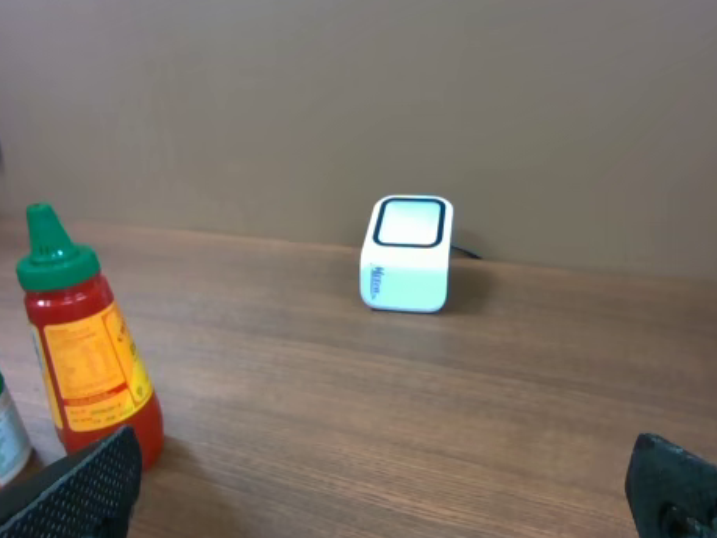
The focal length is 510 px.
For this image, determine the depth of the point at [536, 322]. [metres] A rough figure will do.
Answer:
0.49 metres.
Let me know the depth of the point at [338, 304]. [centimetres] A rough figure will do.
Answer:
55 centimetres.
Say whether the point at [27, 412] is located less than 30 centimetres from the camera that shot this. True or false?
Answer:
False.
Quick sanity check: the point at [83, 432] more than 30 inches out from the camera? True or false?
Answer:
False.
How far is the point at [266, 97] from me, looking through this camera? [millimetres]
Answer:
649 millimetres.
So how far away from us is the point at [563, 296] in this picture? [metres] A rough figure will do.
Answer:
0.54 metres.
